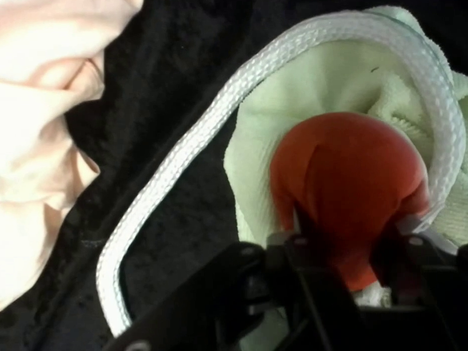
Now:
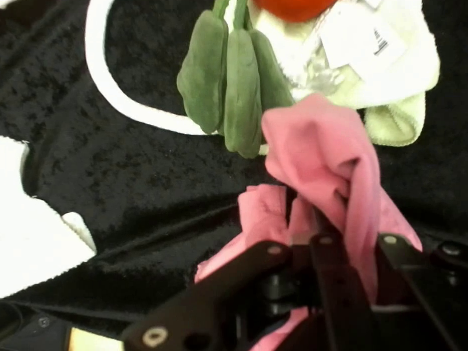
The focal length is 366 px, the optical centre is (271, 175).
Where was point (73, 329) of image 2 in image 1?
out of view
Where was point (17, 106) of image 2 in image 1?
out of view
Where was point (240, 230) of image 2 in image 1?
out of view
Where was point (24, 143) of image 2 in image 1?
out of view
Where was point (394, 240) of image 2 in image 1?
on the gripper
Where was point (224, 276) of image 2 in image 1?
on the gripper
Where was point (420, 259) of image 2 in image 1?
on the gripper
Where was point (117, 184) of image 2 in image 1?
out of view
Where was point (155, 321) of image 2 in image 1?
on the gripper
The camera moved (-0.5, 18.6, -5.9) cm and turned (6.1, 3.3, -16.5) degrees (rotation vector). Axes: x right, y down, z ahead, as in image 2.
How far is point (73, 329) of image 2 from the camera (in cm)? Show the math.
Same point in image 1: out of view, so can't triangulate
Estimated depth ~ 32.0 cm
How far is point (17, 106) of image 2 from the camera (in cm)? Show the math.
Same point in image 1: out of view, so can't triangulate
Estimated depth ~ 30.0 cm
